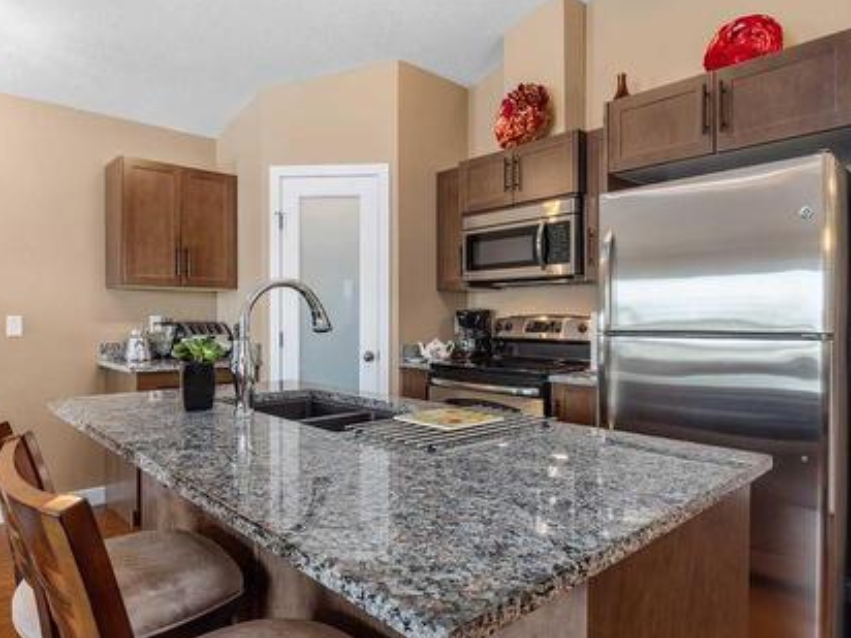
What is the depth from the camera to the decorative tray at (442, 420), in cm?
158.4
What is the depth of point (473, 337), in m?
3.74
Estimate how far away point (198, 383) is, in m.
1.81
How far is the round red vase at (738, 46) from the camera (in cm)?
243.2
